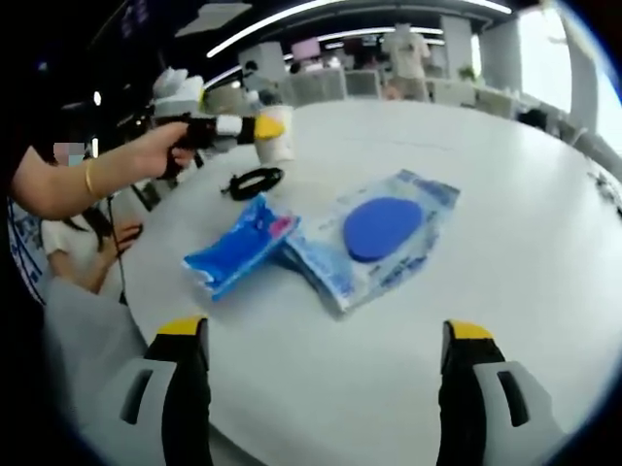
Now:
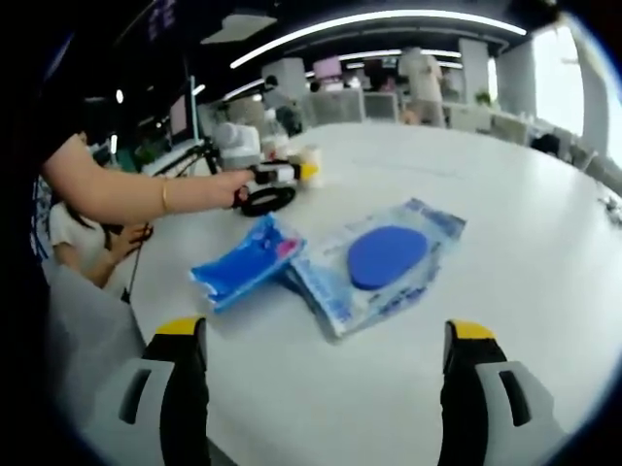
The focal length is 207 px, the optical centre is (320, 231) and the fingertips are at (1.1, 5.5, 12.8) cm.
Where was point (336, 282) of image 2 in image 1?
[335, 257]
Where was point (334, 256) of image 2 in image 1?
[330, 231]
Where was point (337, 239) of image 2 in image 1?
[331, 213]
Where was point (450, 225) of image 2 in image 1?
[444, 195]
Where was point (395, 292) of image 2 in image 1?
[395, 263]
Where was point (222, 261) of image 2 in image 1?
[215, 246]
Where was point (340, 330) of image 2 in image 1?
[344, 305]
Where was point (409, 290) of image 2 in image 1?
[409, 260]
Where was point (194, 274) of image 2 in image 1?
[188, 262]
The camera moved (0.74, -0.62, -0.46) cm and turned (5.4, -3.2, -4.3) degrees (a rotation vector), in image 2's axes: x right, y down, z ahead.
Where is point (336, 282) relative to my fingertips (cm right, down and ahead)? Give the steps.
Match in image 1: (335, 257)
Lens distortion: small
Corrected for the turn = (335, 257) rotated by (-5.4, 3.2, 4.3) degrees = (344, 279)
Disparity in x = 344 - 336 = 8 px, too small to triangulate
Estimated depth ≈ 21.7 cm
Right of the camera ≈ 1.7 cm
Down from the camera ≈ 5.5 cm
From the fingertips = (right, down, depth) - fingertips = (1.7, 5.5, 21.7) - (1.1, 5.5, 12.8) = (0.6, 0.0, 8.9) cm
If I closed now, would that point be between the fingertips? no
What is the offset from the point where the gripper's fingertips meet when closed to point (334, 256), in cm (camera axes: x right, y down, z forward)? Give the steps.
Match in image 1: (330, 231)
Lens distortion: small
Corrected for the turn = (330, 231) rotated by (-5.4, 3.2, 4.3) degrees = (341, 252)
Disparity in x = 341 - 334 = 7 px, too small to triangulate
Estimated depth ≈ 24.7 cm
Right of the camera = (x - centre x) * depth / focal length = (334 - 320) * 24.7 / 207 = 1.7 cm
Down from the camera = (y - centre y) * depth / focal length = (256 - 231) * 24.7 / 207 = 3.0 cm
From the fingertips = (right, down, depth) - fingertips = (1.7, 3.0, 24.7) - (1.1, 5.5, 12.8) = (0.6, -2.5, 11.9) cm
If I closed now, would that point be between the fingertips? no
